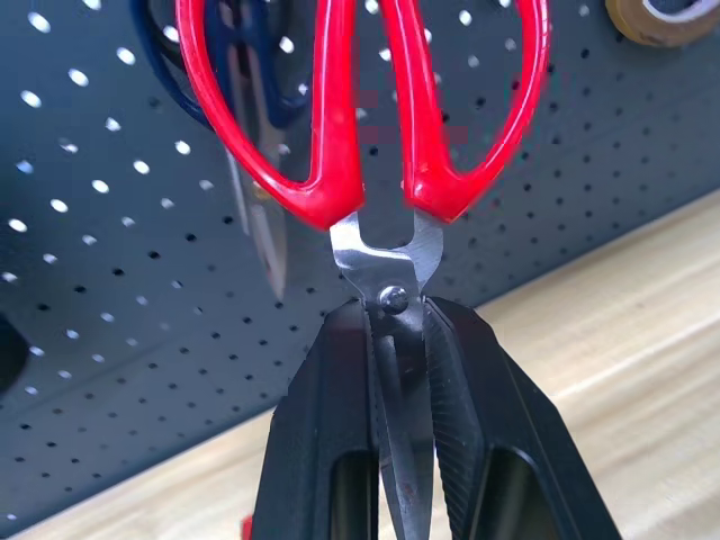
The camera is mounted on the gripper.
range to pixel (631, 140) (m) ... 0.300
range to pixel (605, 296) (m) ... 0.314
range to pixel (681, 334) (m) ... 0.275
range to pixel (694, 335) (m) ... 0.272
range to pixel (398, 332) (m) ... 0.099
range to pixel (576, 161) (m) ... 0.298
